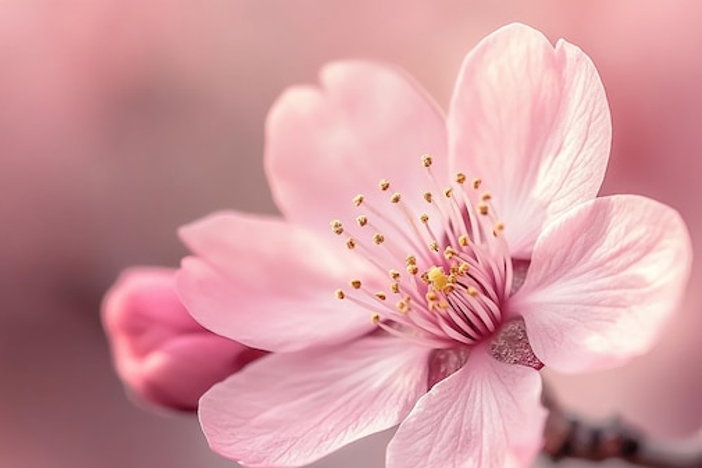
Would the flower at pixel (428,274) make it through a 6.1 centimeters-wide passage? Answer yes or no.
yes
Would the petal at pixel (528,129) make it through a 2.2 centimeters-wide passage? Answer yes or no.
yes
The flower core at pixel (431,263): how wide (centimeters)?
1.2 centimeters
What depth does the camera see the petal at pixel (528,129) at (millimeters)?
96 millimeters
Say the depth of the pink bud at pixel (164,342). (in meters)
0.104 meters
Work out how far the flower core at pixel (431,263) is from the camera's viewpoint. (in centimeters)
10.4 centimeters
